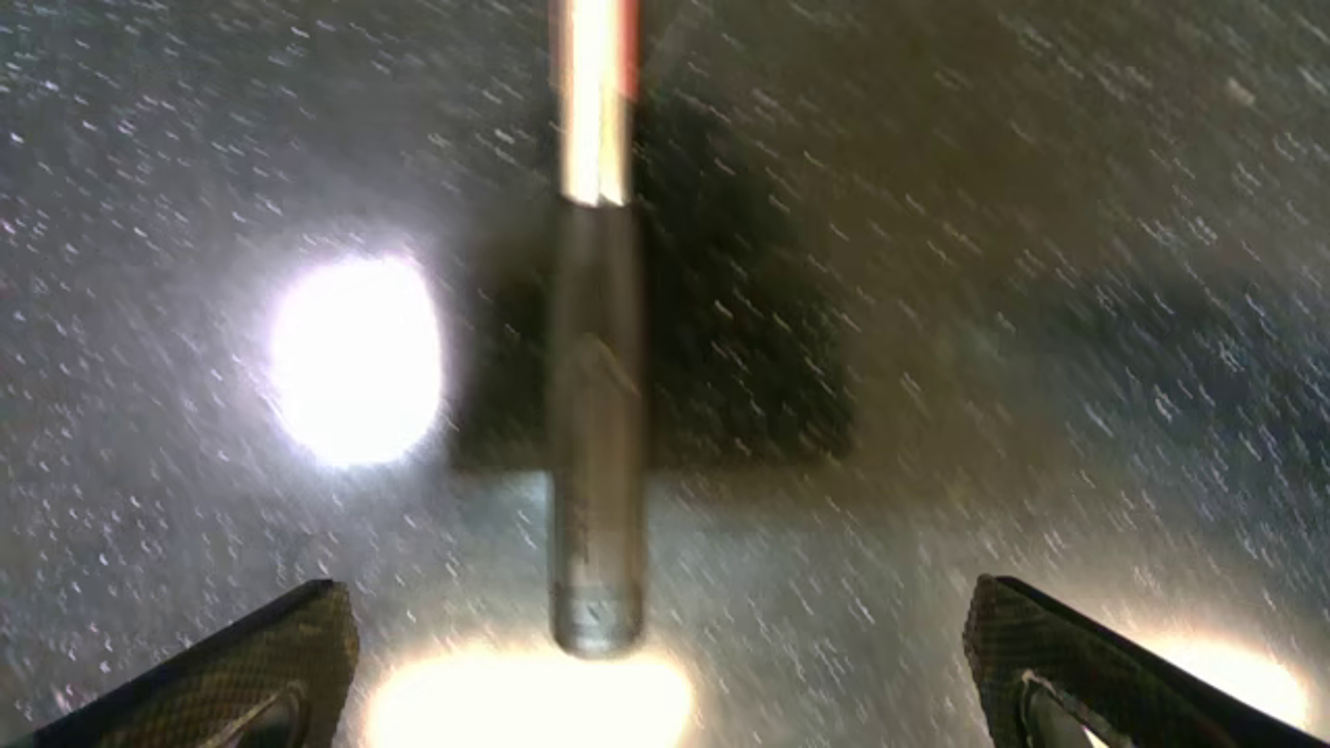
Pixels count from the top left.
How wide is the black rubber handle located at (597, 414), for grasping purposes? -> Looks like 1.5 centimetres.
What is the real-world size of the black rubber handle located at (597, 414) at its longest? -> About 7.1 centimetres.
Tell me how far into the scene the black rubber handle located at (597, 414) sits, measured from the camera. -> It's 10.7 centimetres away.
